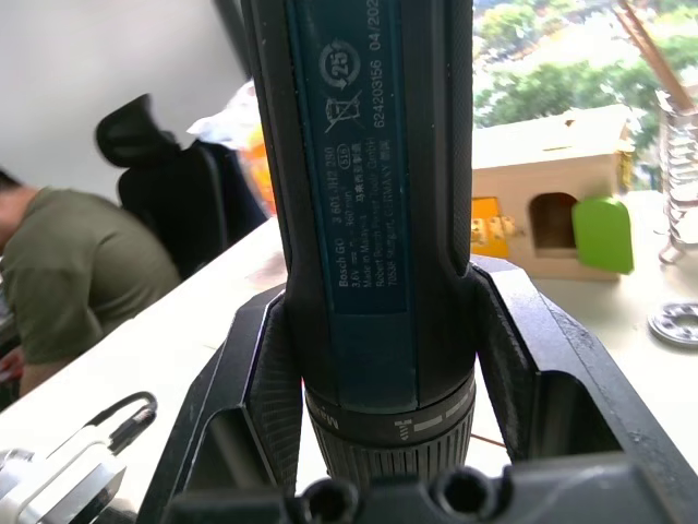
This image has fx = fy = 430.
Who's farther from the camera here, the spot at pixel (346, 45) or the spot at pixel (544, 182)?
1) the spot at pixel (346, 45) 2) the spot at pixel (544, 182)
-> 2
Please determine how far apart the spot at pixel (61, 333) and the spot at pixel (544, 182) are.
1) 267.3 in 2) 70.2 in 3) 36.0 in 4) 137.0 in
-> 3
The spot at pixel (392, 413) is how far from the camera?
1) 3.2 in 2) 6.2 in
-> 1
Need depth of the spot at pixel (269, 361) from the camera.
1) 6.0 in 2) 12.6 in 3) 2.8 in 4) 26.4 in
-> 3
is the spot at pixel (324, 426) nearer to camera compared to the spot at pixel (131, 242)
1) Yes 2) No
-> 1
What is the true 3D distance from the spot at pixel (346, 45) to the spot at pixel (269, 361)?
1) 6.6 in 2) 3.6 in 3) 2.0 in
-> 3
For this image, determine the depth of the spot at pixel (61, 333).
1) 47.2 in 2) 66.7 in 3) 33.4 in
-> 3
